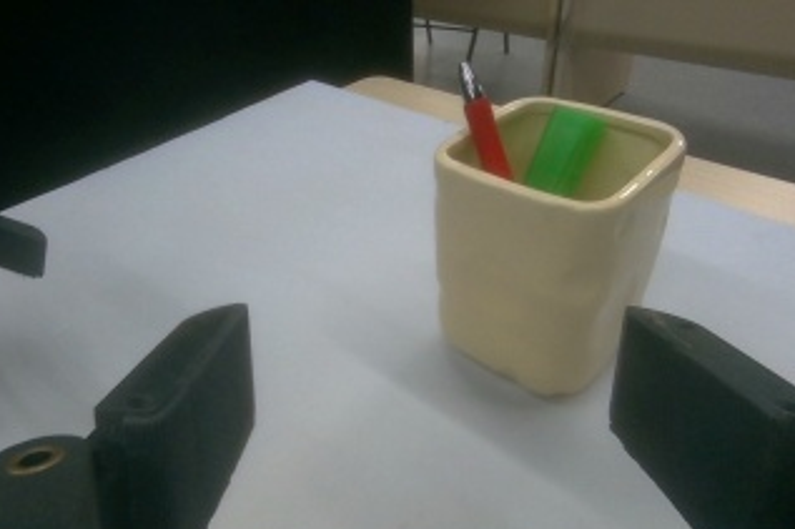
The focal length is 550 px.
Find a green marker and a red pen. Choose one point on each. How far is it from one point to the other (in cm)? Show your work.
Green marker: pixel (573, 131), depth ≈ 24.1 cm
Red pen: pixel (477, 106), depth ≈ 22.8 cm
Gap in the image plane ≈ 4.5 cm
Depth gap = 24.1 − 22.8 = 1.3 cm
Distance = √(gap in the image plane² + depth gap²) = √(4.5² + 1.3²) = 4.7 cm
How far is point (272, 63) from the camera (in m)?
1.111
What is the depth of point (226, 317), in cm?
9.0
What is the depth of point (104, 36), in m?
0.864
